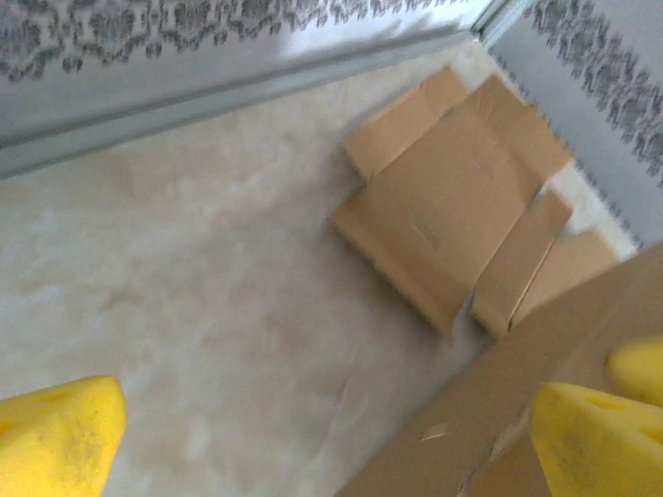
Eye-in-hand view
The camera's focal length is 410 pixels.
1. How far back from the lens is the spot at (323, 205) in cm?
37.5 cm.
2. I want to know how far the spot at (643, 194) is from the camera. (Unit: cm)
59.7 cm.
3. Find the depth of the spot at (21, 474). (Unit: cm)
6.5 cm.
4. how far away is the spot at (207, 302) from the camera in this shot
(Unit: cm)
30.0 cm.
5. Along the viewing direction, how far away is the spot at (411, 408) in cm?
33.6 cm.
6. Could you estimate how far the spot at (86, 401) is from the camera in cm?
8.0 cm.
